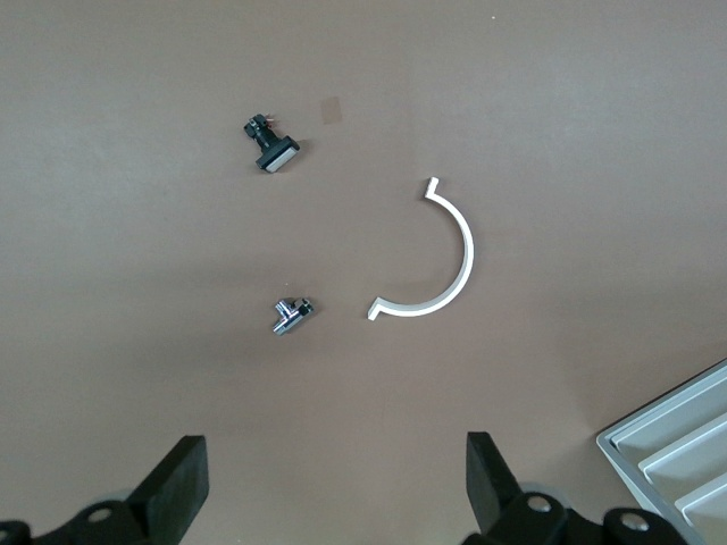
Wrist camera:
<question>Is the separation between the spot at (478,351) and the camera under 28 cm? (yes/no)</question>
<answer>no</answer>
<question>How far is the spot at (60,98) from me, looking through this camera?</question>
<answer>It's roughly 53.6 cm from the lens.</answer>
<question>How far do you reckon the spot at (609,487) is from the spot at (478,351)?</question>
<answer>About 28.7 cm, straight-line.</answer>
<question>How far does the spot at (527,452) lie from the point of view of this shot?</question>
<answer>Depth: 61.8 cm.</answer>
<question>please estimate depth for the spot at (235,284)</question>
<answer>57.9 cm or so.</answer>
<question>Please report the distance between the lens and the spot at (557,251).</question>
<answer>I'd estimate 55.8 cm.</answer>
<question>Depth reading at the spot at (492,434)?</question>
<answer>Somewhere near 61.3 cm.</answer>
